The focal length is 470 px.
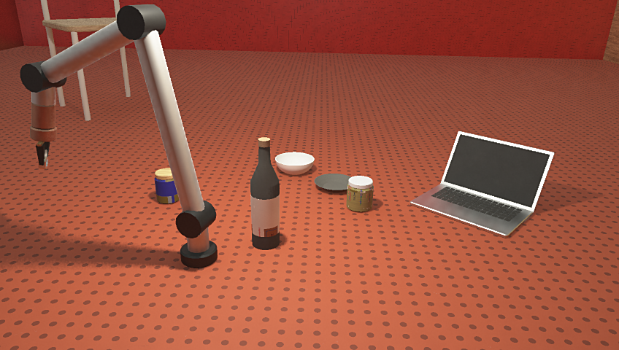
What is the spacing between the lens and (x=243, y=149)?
2037 millimetres

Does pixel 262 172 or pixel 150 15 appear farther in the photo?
pixel 262 172

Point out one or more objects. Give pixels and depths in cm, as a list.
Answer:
- bowl [294,161]: 185.1 cm
- jar [165,187]: 149.3 cm
- laptop [488,184]: 159.6 cm

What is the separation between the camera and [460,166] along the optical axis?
1.66m

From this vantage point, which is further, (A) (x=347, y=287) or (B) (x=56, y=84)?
(B) (x=56, y=84)

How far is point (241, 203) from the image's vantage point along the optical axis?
154.2 centimetres

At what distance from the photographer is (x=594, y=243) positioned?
1341 millimetres

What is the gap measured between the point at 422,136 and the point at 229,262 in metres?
1.34

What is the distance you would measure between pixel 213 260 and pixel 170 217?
30.8 centimetres

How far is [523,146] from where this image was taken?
1.55m

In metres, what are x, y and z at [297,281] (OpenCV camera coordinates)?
(-0.029, 0.257, 1.145)

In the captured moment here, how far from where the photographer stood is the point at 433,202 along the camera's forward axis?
60.94 inches

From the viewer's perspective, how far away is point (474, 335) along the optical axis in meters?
0.98

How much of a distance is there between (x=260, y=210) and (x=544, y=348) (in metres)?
0.71

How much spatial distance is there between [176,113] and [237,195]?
0.55m

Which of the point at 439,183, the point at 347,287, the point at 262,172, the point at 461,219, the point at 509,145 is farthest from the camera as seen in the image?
the point at 439,183

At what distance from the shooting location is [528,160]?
1535mm

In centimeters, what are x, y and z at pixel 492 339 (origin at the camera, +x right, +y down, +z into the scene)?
(37.5, 33.7, 97.0)
